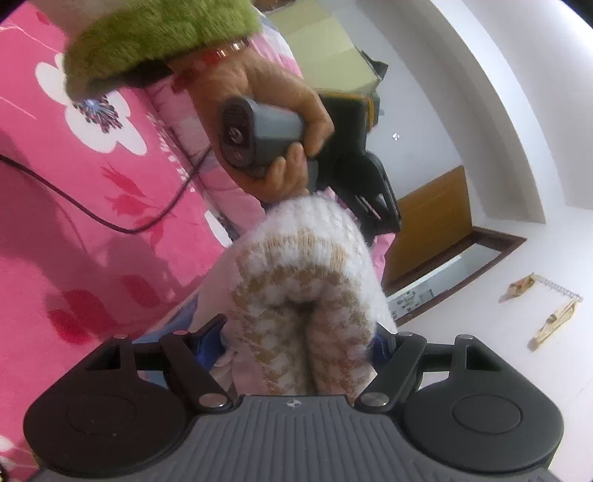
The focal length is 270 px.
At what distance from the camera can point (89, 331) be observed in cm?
17.4

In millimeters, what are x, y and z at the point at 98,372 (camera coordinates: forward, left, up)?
(60, 58, -32)

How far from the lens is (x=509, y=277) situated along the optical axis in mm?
1622

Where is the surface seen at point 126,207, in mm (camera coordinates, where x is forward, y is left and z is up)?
(306, 222, 70)

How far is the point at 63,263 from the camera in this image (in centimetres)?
17.6

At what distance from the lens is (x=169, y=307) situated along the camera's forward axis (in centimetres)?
29.9

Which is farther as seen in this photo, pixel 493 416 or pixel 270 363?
pixel 270 363

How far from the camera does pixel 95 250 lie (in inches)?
8.79

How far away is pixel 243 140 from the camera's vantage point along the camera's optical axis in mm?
163

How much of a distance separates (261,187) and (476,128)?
3116 millimetres

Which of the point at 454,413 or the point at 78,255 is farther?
the point at 78,255

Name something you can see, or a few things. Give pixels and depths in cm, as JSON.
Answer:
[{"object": "sweater", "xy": [304, 297], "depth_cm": 11.3}]

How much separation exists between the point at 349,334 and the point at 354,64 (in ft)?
7.313

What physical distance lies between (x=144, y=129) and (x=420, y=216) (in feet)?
8.813

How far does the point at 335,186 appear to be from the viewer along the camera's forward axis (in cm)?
26.3

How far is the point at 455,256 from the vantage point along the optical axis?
8.745 feet

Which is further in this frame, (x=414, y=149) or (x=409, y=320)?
(x=414, y=149)

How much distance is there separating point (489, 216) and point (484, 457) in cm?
334.2
